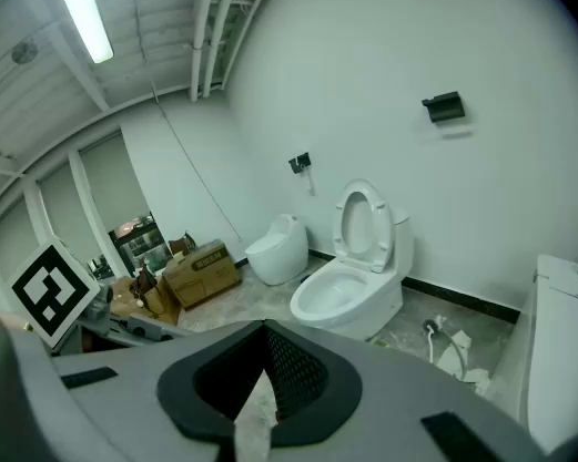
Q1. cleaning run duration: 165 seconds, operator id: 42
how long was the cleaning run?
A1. 165 seconds

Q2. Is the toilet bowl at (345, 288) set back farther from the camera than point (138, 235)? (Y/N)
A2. N

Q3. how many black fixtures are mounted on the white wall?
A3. two

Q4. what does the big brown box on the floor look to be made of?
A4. cardboard

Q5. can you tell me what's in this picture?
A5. a wide-angle view of a room with white toilets along a plain wall, boxes near the windows, and part of a grey gripper in the foreground.

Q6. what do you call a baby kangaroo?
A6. a joey

